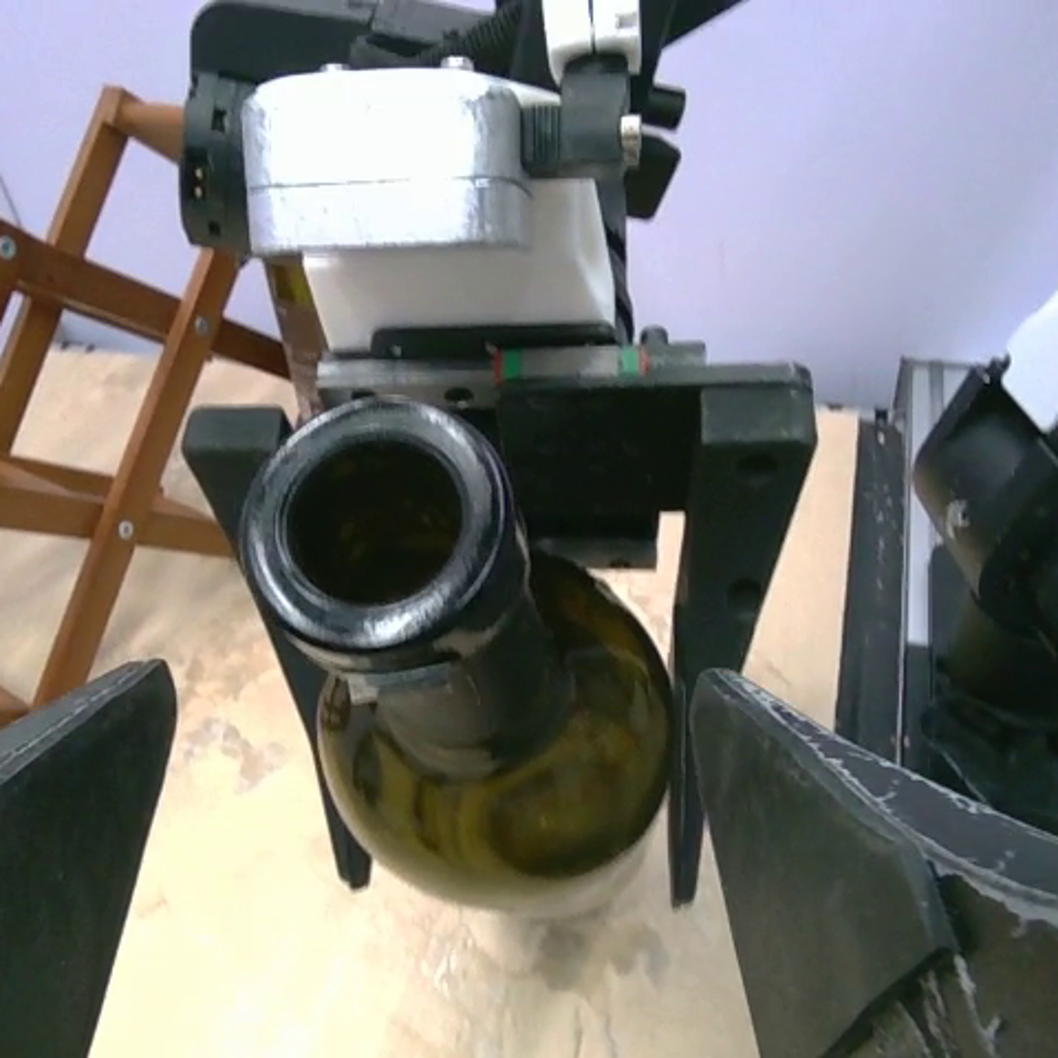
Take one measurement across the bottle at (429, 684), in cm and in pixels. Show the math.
Real size ≈ 6.7 cm
Edge pixels: (324, 772), (575, 564)
Size in the image = sqrt((575 - 324)^2 + (772 - 564)^2) = 326 px
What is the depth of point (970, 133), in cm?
54.5
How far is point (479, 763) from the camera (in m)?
0.163
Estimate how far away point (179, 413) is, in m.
0.461
